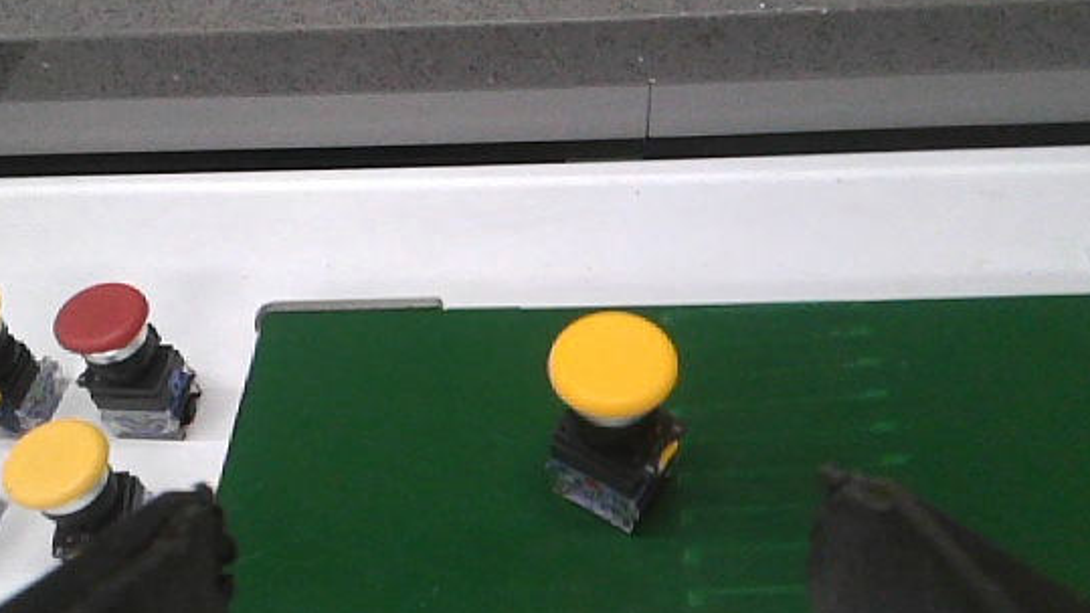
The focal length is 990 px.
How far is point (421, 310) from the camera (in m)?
0.412
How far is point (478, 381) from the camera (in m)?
0.388
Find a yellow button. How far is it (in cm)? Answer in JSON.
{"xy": [615, 363], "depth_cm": 30.8}
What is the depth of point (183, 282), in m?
0.525
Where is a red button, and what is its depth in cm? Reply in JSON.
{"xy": [102, 318], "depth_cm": 41.0}
